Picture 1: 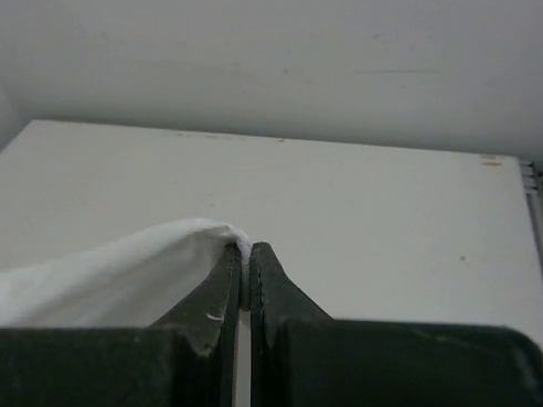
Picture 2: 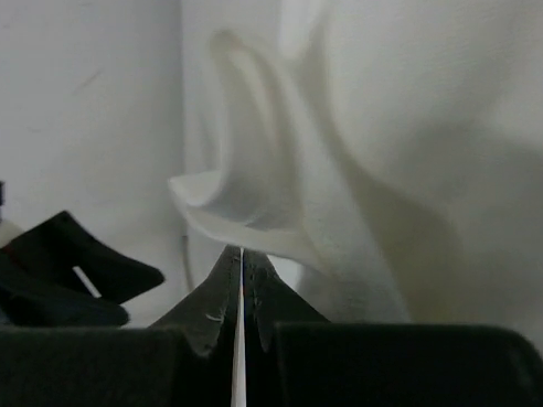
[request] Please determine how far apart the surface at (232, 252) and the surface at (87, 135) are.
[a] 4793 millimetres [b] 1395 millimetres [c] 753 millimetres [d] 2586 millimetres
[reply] c
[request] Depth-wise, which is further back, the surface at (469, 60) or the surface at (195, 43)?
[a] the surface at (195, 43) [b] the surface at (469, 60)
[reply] a
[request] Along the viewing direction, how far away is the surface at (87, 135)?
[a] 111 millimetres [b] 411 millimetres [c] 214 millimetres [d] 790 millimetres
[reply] d
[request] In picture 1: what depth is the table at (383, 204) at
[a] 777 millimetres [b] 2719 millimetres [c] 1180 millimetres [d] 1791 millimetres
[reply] a
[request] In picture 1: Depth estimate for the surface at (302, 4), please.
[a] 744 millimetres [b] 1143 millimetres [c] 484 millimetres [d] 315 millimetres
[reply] a
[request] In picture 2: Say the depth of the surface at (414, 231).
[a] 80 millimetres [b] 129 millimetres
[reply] b
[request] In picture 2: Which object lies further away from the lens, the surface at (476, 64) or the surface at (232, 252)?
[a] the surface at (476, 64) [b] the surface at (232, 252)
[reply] b
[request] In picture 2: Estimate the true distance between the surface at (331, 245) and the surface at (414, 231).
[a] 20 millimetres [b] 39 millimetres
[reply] b
